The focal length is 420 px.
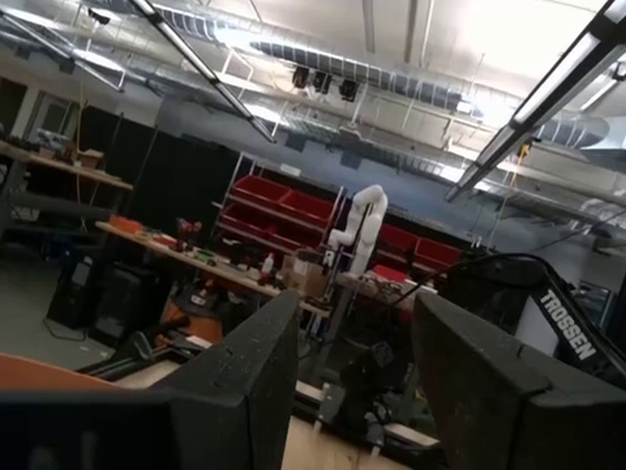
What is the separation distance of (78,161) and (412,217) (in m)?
3.087

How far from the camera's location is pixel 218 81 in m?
4.225

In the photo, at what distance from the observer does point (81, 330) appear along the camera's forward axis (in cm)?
266.9

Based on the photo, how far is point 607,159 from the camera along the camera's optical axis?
2874mm

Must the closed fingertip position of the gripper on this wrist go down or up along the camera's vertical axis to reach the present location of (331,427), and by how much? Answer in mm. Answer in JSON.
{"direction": "down", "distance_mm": 313}

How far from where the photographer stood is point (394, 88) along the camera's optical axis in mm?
3349

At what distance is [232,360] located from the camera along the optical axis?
0.068m

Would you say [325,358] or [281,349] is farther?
[325,358]

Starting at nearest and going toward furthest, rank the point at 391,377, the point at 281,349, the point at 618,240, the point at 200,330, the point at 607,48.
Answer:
the point at 281,349 < the point at 391,377 < the point at 607,48 < the point at 200,330 < the point at 618,240

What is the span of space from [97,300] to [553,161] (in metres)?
3.759

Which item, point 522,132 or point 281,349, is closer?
point 281,349

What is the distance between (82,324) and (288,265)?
137.9 centimetres

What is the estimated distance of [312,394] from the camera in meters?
0.826

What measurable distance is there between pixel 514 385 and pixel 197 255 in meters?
3.038

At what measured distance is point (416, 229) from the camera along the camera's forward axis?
4.244 meters

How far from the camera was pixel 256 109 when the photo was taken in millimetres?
4471

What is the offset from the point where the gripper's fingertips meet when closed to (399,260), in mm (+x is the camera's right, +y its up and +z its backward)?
(732, -198, -3498)

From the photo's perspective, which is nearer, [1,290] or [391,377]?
[391,377]

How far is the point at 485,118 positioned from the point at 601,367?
309.9cm

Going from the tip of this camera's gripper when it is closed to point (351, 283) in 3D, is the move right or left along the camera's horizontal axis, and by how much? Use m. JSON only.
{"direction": "right", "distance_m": 0.218}

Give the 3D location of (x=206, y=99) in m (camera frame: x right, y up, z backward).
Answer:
(-1.137, 1.447, -4.556)

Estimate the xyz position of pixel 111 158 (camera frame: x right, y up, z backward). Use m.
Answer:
(-1.892, 0.717, -3.998)

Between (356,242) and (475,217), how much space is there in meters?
2.185

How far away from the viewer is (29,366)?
376mm

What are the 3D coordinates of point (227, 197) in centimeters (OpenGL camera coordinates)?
(-75.0, 32.7, -374.5)

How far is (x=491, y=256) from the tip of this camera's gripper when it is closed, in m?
0.549

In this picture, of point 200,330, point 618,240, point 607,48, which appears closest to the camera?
point 607,48
